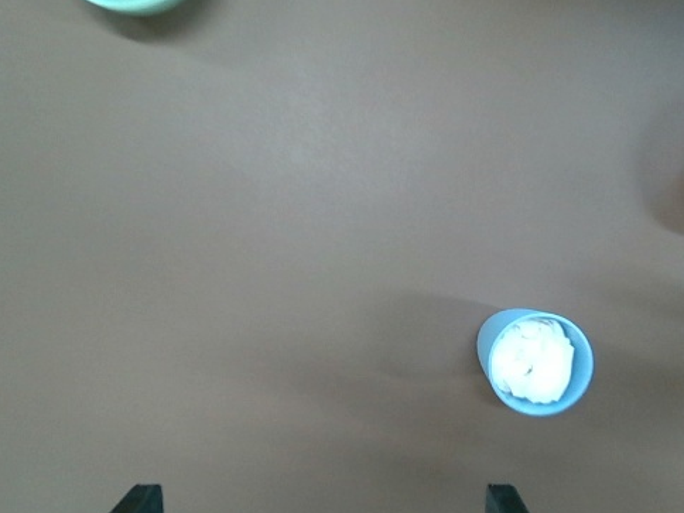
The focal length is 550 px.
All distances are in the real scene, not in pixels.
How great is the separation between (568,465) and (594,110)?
13.10 inches

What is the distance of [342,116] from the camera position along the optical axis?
0.505m

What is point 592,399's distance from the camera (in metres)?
0.503

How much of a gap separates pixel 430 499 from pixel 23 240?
17.98 inches

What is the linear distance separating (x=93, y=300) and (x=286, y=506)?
26.9 cm

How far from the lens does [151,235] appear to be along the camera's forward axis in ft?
1.691

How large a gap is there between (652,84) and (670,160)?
0.071 metres

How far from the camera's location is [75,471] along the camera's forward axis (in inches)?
20.68

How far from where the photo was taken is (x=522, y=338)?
0.445m

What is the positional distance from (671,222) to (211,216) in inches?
16.73

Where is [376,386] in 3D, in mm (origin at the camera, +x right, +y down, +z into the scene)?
(33, 123, 511)

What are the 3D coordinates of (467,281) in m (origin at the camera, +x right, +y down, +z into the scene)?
(0.116, 0.024, 0.504)

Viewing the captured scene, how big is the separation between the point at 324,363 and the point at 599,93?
352 mm

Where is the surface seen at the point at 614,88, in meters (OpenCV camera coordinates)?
(0.246, -0.152, 0.493)

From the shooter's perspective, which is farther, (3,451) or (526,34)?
(3,451)

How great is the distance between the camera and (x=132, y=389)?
521 mm

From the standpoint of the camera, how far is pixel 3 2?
0.515 meters

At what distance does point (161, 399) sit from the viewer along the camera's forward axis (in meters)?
0.520

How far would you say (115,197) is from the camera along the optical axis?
51.6cm
